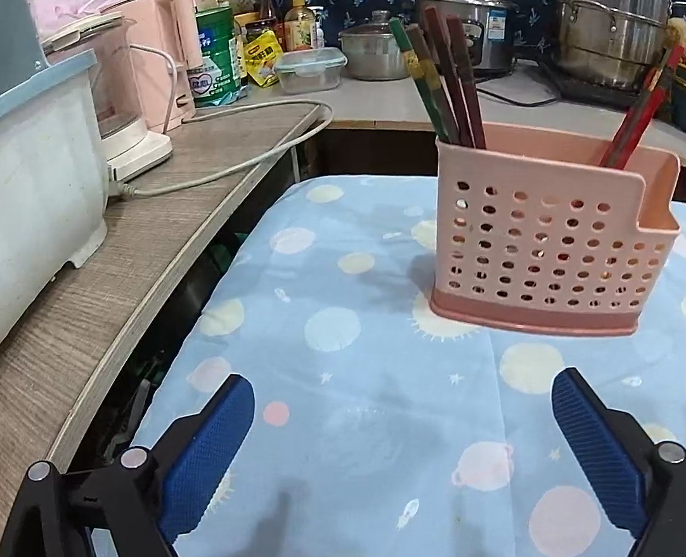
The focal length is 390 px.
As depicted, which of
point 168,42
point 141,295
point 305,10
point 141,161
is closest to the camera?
point 141,295

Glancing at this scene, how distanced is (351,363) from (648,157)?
0.279 meters

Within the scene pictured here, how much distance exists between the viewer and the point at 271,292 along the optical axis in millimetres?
353

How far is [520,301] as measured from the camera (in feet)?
0.891

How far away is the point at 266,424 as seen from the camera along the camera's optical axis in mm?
255

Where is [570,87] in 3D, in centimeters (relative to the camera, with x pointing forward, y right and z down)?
(62.1, 44.9, -39.1)

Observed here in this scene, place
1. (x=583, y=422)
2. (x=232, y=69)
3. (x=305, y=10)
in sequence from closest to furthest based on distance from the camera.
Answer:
(x=583, y=422) < (x=232, y=69) < (x=305, y=10)

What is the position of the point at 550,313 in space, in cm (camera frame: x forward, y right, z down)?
(27.0, 15.8, 2.9)

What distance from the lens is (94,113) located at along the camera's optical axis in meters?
0.280

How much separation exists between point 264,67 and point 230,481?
87.2 centimetres

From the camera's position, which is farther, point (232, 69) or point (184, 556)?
point (232, 69)

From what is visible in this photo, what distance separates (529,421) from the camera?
0.743ft

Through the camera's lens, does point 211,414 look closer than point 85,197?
Yes

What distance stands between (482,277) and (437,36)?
0.566 ft

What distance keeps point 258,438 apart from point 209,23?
70.5 centimetres

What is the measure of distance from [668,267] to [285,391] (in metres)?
0.394

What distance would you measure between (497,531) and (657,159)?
286 mm

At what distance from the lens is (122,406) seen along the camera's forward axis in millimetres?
473

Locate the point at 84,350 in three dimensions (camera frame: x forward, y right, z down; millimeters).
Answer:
(235, -190, 53)

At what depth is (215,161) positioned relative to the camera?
0.441m

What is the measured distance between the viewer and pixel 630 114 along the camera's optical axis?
203mm

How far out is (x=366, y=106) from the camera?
631 millimetres
